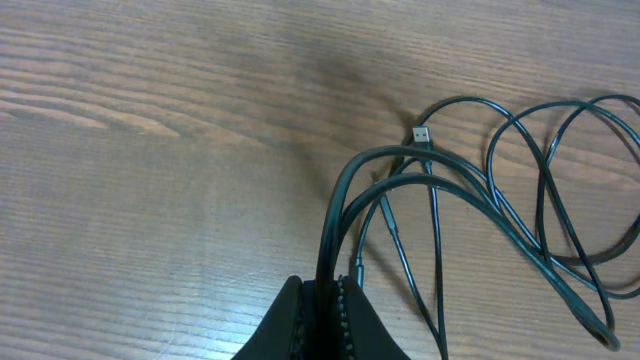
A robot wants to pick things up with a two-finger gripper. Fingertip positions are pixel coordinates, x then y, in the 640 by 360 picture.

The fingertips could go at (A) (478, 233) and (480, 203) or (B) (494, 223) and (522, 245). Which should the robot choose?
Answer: A

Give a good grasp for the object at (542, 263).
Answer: [[501, 262], [525, 216]]

